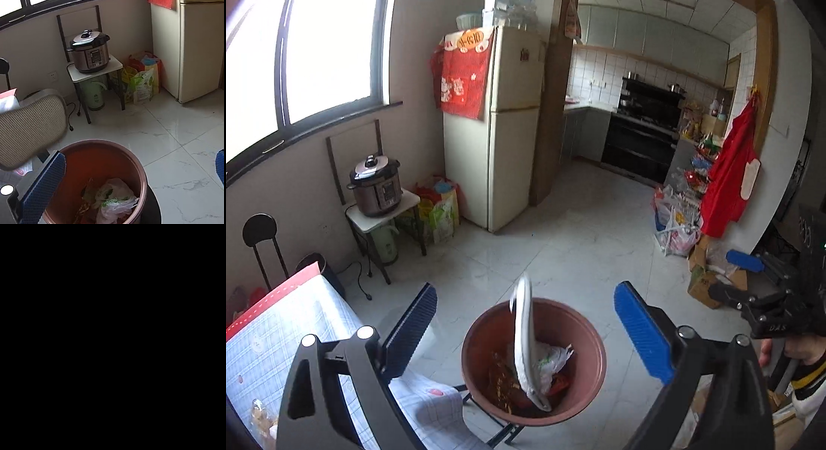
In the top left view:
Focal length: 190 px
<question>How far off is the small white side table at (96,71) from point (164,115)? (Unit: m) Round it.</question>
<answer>0.7 m</answer>
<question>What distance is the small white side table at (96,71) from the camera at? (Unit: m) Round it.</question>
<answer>1.3 m</answer>
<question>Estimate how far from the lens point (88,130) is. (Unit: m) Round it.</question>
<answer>1.5 m</answer>
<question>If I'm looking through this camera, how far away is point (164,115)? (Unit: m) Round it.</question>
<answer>1.5 m</answer>
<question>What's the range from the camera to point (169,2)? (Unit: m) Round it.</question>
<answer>1.1 m</answer>
